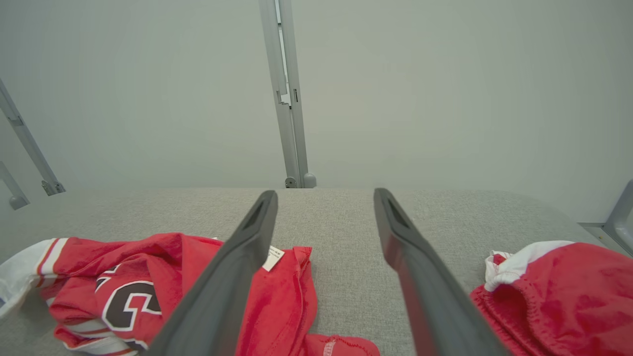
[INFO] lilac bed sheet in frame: No
[INFO] the garment at x=163, y=277 distance from lens: 8.0 in
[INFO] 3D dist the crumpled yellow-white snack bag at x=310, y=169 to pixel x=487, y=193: Not in view
